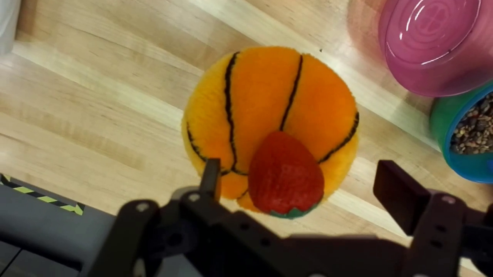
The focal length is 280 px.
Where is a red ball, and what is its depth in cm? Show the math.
Location: (285, 175)
Edge pixels: (286, 133), (286, 214)
Size in the image = 214 - 133 = 81 px
True size: about 4.7 cm
Distance from the camera = focal length * true size / size in the image = 280 * 4.7 / 81 = 16.2 cm
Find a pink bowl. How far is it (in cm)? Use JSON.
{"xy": [431, 46], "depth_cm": 27.5}
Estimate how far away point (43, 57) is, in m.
0.290
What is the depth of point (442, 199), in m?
0.114
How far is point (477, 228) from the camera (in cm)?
10.9
